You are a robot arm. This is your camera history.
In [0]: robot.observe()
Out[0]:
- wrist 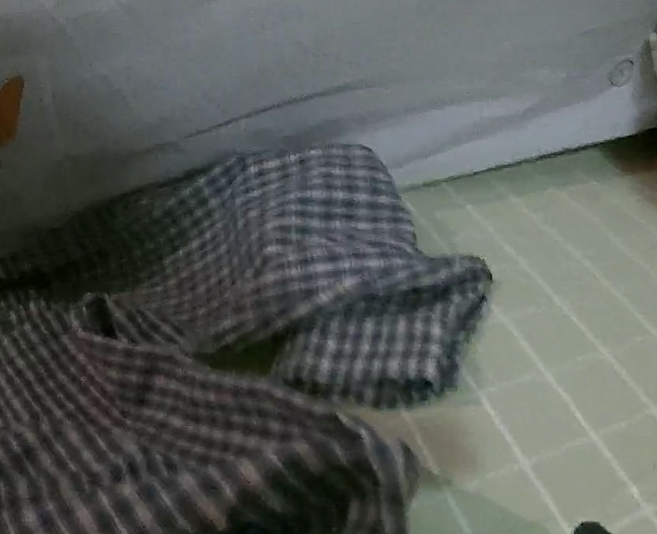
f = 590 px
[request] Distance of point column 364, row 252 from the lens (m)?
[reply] 0.293
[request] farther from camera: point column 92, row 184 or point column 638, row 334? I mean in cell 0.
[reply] point column 92, row 184
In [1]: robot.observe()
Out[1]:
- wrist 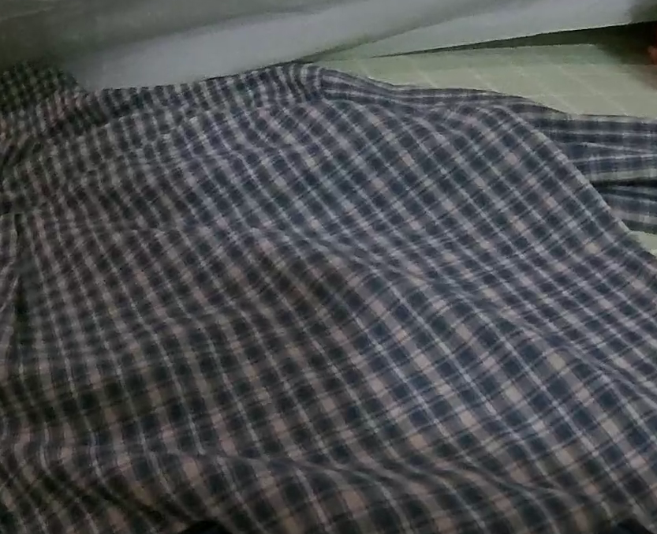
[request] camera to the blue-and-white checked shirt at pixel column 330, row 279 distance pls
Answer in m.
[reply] 0.190
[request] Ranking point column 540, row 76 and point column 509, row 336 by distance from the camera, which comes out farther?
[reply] point column 540, row 76
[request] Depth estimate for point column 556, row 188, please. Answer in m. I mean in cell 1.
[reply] 0.212
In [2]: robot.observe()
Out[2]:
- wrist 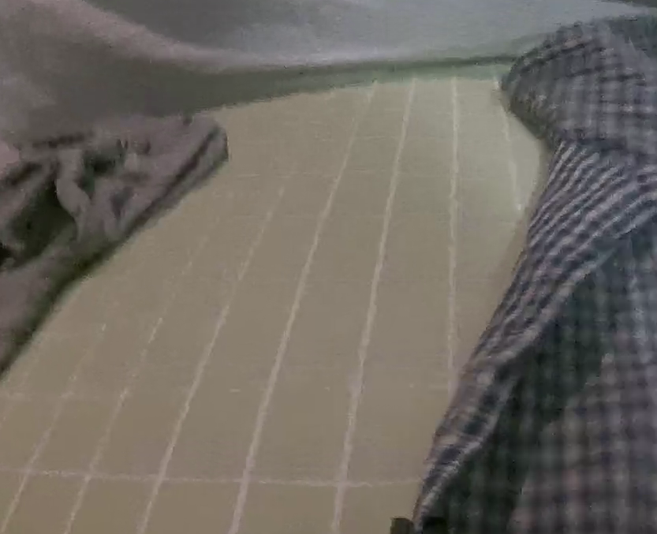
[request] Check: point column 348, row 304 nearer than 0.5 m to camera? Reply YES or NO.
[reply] YES
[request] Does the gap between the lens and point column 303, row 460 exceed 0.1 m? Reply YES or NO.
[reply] YES
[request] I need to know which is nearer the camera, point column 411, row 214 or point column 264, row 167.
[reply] point column 411, row 214
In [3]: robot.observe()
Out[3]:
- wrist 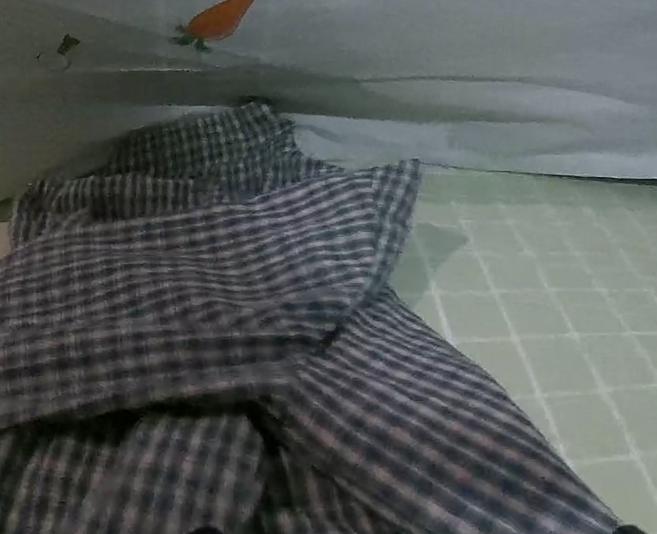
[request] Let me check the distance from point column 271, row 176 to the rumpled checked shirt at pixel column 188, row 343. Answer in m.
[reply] 0.216
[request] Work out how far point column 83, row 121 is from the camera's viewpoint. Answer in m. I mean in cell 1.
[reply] 0.337
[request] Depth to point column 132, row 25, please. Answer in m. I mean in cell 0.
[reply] 0.285
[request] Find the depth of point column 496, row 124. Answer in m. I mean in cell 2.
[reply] 0.428
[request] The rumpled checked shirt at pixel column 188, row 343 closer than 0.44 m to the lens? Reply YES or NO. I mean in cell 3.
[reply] YES
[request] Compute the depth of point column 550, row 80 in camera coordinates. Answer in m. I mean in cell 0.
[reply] 0.385
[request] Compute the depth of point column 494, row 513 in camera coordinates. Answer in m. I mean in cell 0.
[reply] 0.202
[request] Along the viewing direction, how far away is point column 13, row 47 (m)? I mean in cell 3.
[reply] 0.383
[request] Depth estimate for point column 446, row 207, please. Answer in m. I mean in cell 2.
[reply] 0.338
